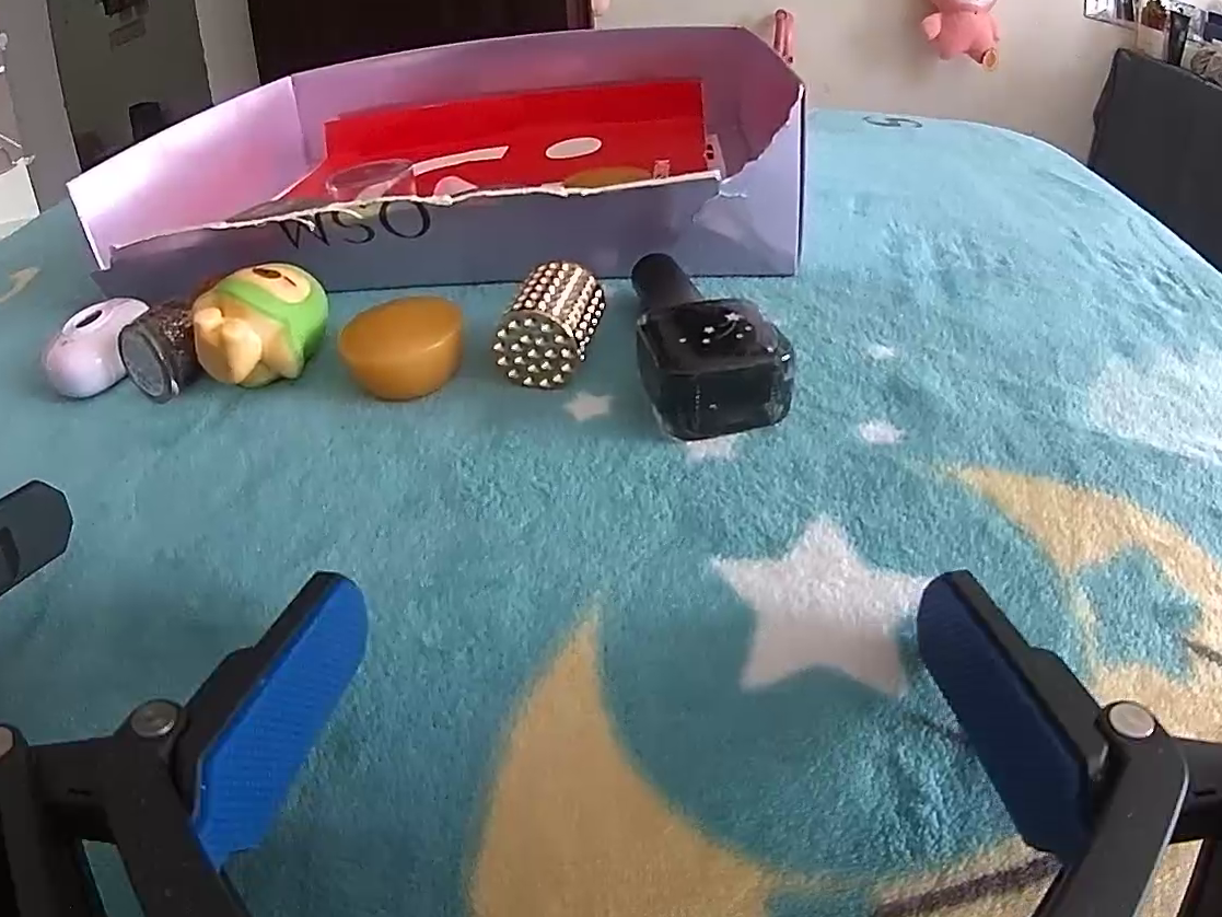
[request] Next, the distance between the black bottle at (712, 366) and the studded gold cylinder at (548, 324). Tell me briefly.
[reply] About 4.5 centimetres apart.
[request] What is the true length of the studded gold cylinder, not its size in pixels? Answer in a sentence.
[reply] It's 3.7 centimetres long.
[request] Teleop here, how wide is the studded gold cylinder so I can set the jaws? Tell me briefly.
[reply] Looks like 2.3 centimetres.
